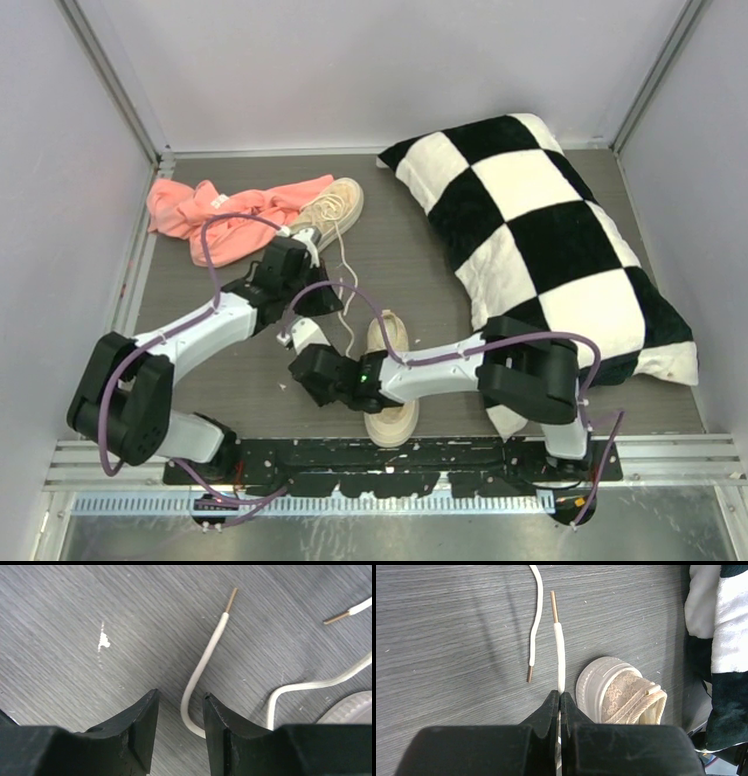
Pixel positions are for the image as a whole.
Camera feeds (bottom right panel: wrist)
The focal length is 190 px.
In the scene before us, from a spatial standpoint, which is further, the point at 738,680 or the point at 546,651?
the point at 738,680

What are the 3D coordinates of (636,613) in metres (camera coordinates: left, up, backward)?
(-0.103, 0.081, -0.260)

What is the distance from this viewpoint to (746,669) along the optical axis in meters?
0.257

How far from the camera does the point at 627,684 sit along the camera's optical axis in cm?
19.5

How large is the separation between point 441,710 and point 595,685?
0.153m

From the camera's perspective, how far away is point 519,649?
0.633ft

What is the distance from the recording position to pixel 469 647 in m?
0.170

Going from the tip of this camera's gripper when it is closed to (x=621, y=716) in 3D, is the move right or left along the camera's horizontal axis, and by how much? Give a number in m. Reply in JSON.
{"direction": "right", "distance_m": 0.062}

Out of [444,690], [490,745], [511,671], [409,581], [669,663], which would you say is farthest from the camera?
[669,663]

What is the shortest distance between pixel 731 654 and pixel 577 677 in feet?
0.710

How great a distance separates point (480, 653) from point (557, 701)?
0.100 meters

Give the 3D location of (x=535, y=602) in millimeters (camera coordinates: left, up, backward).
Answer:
(27, 69, -190)

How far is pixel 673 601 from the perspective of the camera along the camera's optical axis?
0.294m

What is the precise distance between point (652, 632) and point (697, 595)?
0.261 ft

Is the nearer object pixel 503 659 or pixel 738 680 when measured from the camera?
pixel 503 659

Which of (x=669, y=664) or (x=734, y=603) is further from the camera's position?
(x=669, y=664)

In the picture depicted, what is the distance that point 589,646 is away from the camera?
9.22 inches

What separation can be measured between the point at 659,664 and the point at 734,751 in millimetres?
278

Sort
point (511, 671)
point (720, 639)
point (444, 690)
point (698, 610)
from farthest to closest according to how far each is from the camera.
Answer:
point (698, 610) > point (720, 639) > point (511, 671) > point (444, 690)

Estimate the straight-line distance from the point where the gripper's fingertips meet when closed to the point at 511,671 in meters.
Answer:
0.068

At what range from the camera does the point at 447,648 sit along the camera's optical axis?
0.162 metres

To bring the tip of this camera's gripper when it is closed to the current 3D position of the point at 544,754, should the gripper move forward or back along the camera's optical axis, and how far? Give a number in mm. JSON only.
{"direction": "back", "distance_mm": 99}

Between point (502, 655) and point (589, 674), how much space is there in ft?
0.323

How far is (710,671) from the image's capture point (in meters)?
0.289

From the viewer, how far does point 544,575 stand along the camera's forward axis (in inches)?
7.42

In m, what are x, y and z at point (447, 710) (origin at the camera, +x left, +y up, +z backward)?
(0.105, -0.035, -0.172)

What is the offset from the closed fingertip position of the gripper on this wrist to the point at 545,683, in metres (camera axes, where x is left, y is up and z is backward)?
(0.017, 0.005, -0.066)
